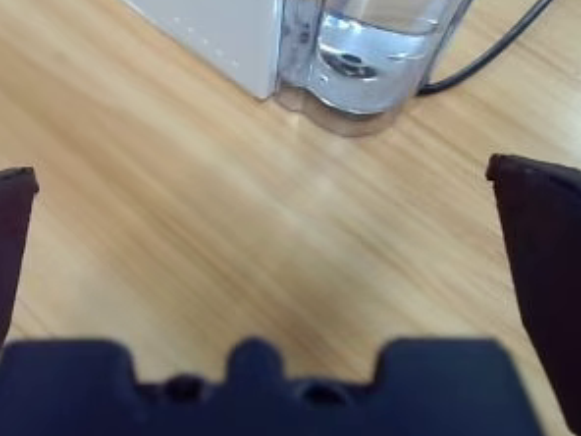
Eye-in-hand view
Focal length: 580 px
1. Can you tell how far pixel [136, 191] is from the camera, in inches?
~12.3 in
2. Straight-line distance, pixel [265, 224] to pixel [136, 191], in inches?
~2.9 in
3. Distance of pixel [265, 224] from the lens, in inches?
~12.3 in
